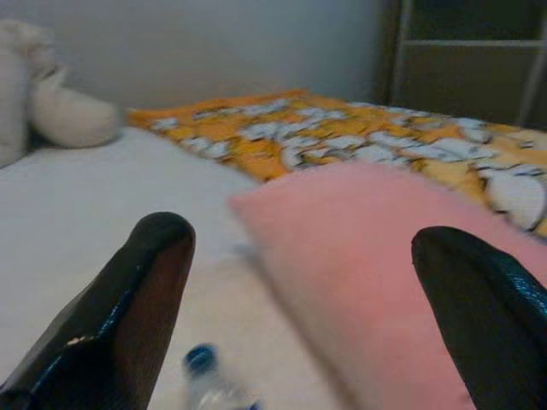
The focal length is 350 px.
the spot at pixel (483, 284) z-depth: 73 mm.
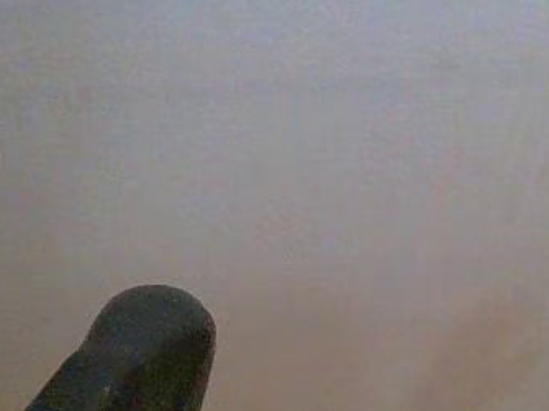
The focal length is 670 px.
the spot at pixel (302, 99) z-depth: 376 mm.
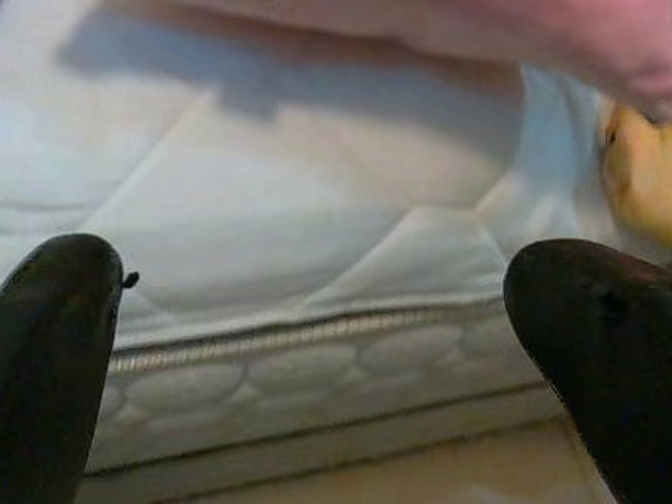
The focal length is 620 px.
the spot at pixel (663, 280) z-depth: 79 mm.
